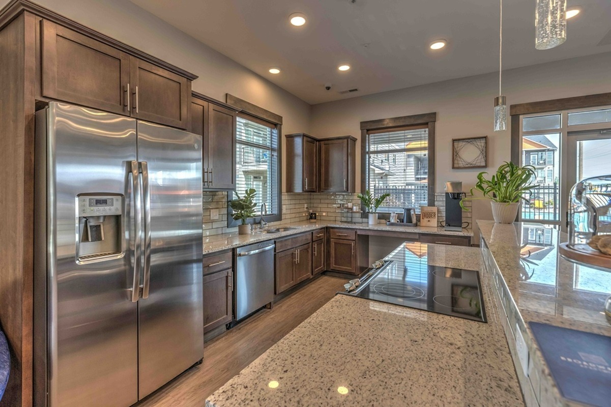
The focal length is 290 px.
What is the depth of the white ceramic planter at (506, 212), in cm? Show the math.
Edges: (490, 204), (519, 204)
Physical size ≈ 24.1 cm
Size in the image = 519 - 490 = 29 px
Depth = focal length · physical size / size in the image = 290 · 24.1 / 29 = 241.0 cm
